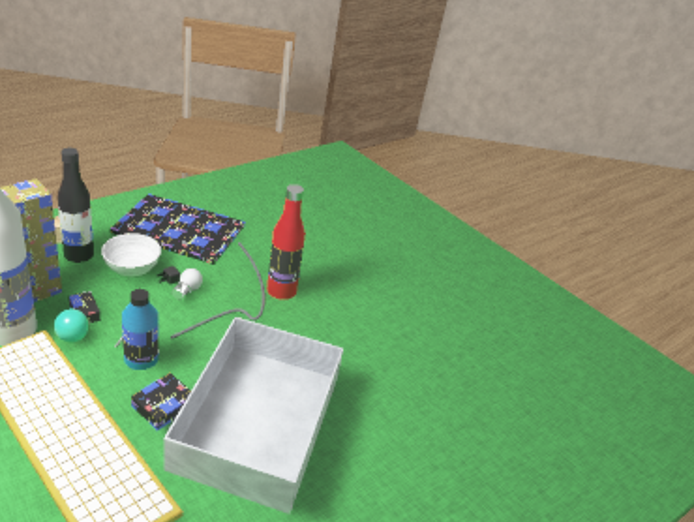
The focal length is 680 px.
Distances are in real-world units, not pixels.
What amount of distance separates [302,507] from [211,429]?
0.188 meters

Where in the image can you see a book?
(181, 228)

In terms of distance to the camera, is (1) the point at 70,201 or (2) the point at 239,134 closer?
(1) the point at 70,201

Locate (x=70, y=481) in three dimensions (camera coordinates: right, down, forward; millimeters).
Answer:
(-381, 305, 900)

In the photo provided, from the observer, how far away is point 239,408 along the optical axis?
1.074 metres

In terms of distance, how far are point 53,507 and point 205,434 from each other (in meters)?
0.238

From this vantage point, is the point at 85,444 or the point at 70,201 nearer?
the point at 85,444

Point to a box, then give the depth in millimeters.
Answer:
(160, 400), 1029 millimeters

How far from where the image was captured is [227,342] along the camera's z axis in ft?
3.712

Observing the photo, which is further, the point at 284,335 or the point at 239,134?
the point at 239,134

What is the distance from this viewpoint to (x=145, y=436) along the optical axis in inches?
39.38

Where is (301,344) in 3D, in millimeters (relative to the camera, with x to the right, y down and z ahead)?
(-78, 141, 1143)

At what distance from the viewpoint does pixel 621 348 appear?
53.88 inches

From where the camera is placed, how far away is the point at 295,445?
1034mm

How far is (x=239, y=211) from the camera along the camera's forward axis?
155.0 cm

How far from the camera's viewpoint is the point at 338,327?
1.278m

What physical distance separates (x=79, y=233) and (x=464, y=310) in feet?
2.527

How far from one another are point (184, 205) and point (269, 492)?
783 millimetres

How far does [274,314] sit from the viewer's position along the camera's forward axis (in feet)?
4.193
